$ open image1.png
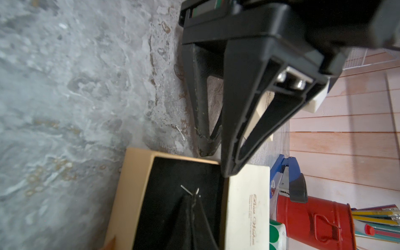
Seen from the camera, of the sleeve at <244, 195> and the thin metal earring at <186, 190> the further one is the sleeve.
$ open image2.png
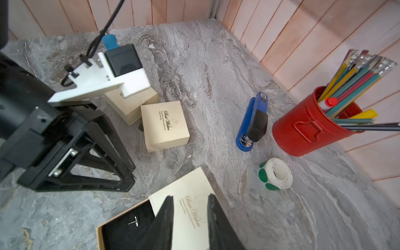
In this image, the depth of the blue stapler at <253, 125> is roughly 0.281 m.
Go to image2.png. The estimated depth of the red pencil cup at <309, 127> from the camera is 0.275 m.
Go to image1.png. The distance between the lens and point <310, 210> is 0.301 m.
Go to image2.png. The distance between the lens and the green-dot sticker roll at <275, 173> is 0.281 m.
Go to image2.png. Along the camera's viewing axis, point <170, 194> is 0.208 m out.
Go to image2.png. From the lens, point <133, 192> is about 0.229 m away.
